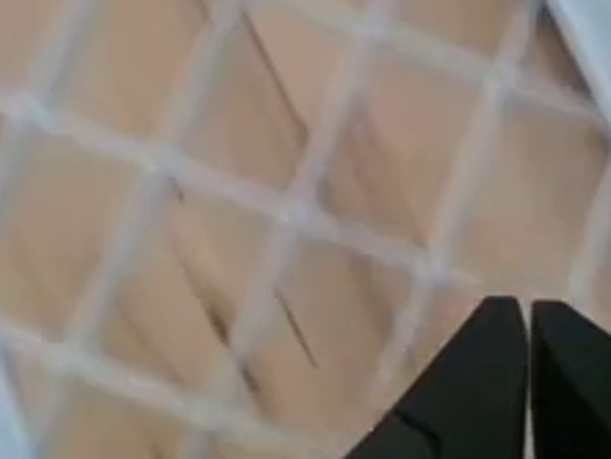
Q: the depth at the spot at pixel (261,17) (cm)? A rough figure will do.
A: Approximately 30 centimeters
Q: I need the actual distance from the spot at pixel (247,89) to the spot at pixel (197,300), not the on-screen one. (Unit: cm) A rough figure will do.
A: Approximately 7 centimeters
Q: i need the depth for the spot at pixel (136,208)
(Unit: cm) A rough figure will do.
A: Approximately 30 centimeters
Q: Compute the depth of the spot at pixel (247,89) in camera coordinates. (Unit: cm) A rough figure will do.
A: Approximately 30 centimeters
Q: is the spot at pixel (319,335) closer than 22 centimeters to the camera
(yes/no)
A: No
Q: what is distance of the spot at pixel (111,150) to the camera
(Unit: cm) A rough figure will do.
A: Approximately 30 centimeters
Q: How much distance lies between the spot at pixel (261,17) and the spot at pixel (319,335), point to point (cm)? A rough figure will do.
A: Approximately 11 centimeters
